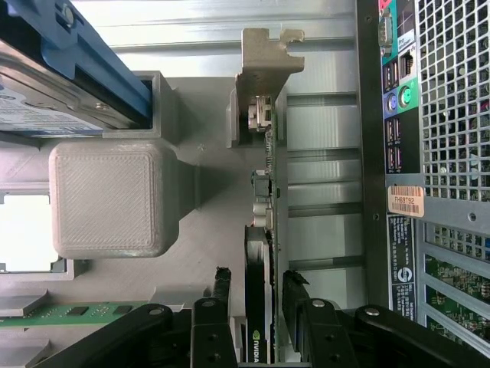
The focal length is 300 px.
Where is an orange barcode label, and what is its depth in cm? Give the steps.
Position in the image: (406, 200)
Edge pixels: (406, 186), (406, 215)
Size in pixels = 215 − 186 = 29 px
Actual size ≈ 1.7 cm
Distance = focal length × actual size ÷ size in pixels = 300 × 1.7 ÷ 29 = 17.6 cm
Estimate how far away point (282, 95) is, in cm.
21.2
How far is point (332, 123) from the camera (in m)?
0.22
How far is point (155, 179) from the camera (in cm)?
7.1
